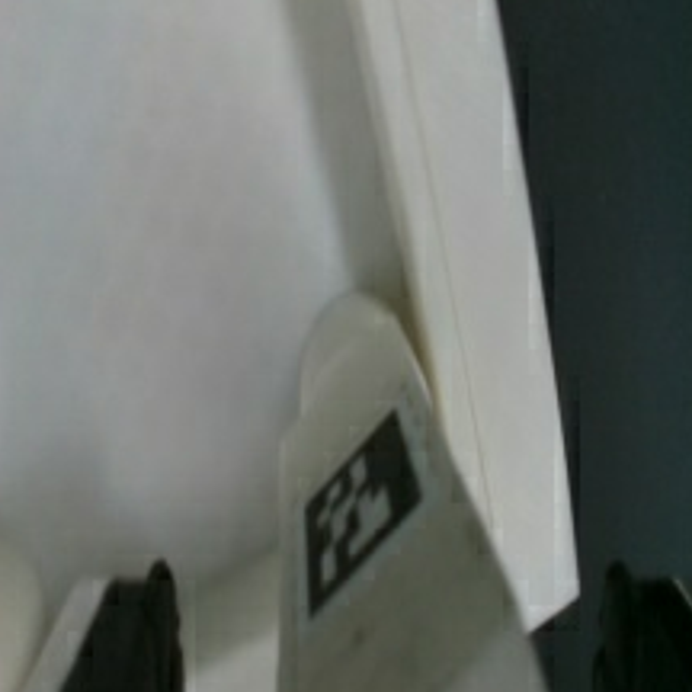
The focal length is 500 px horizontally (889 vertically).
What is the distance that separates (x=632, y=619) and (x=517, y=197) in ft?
0.202

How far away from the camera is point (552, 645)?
0.176 metres

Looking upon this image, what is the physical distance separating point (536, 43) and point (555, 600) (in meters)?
0.088

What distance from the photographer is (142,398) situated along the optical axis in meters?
0.147

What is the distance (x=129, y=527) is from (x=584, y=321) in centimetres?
14.3

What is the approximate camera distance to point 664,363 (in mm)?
163

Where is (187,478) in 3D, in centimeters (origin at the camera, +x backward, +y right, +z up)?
(-15.2, -4.7, -2.2)

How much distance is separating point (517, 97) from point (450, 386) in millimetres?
54

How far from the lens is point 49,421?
0.476ft

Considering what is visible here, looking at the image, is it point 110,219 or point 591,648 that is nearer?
point 110,219

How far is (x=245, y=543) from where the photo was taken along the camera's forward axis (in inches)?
6.20

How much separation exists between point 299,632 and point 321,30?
91mm

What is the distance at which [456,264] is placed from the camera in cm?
12.1

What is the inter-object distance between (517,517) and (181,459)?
0.315 ft

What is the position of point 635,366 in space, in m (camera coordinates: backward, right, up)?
(-0.162, 0.093, -0.004)

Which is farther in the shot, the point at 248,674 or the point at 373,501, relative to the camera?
the point at 248,674

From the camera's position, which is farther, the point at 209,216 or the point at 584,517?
the point at 584,517

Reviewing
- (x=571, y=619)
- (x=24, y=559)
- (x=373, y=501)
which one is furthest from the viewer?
(x=571, y=619)

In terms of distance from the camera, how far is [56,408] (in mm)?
145

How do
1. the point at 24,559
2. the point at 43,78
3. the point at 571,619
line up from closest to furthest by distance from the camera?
1. the point at 43,78
2. the point at 24,559
3. the point at 571,619

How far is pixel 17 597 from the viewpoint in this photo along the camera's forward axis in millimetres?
144

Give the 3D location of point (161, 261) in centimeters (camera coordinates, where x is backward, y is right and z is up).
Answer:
(-14.0, -5.1, 1.3)

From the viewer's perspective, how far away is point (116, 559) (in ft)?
0.507
